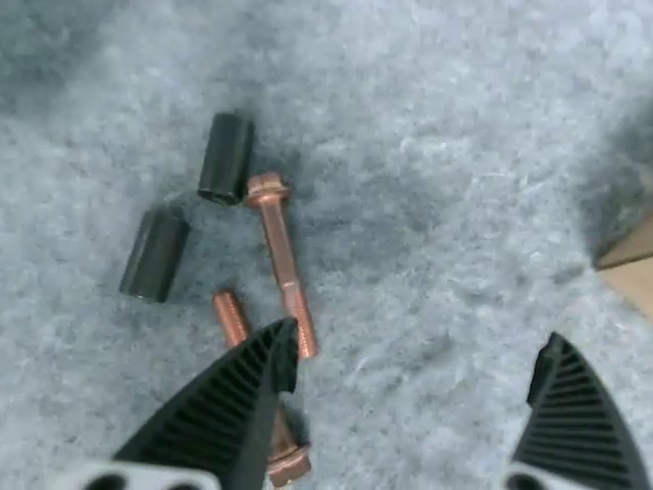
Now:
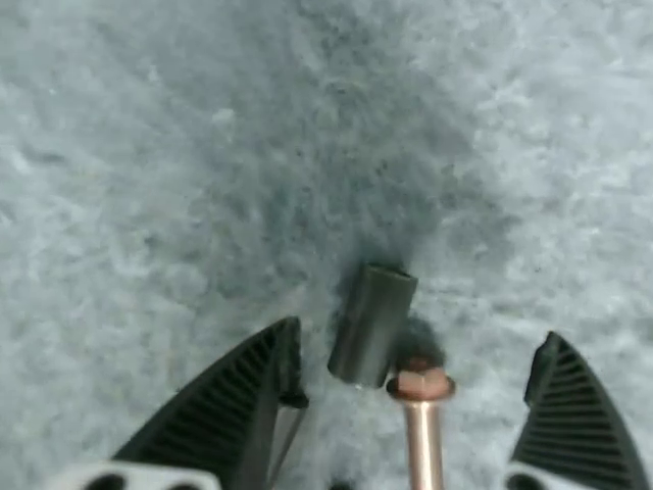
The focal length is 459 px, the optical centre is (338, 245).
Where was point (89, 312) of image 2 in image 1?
[24, 192]
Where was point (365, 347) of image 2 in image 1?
[227, 164]
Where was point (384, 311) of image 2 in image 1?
[237, 139]
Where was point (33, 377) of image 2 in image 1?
out of view
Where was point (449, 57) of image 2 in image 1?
out of view
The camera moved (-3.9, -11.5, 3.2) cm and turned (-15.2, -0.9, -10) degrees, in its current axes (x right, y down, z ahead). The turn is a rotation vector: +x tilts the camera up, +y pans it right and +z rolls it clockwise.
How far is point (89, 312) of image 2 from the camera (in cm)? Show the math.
Match in image 1: (24, 192)
Lens distortion: small
With the camera's turn undone = (24, 192) rotated by (15.2, 0.9, 10) degrees = (34, 4)
Parallax in y = 4 - 312 = -308 px
Pixels from centre = 4 - 245 = -241 px
Depth = (focal length * move down - pixels from centre * move ahead) / parallax = (459 * (-11.5) - (-241) * 3.2) / (-308) = (-5278.5 - (-771.2)) / (-308) = -4507.3 / (-308) = 14.6 cm
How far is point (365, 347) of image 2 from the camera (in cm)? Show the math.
Match in image 1: (227, 164)
Lens distortion: small
With the camera's turn undone = (227, 164) rotated by (15.2, 0.9, 10) degrees = (253, 10)
Parallax in y = 10 - 347 = -337 px
Pixels from centre = 10 - 245 = -235 px
Depth = (focal length * move down - pixels from centre * move ahead) / parallax = (459 * (-11.5) - (-235) * 3.2) / (-337) = (-5278.5 - (-752)) / (-337) = -4526.5 / (-337) = 13.4 cm
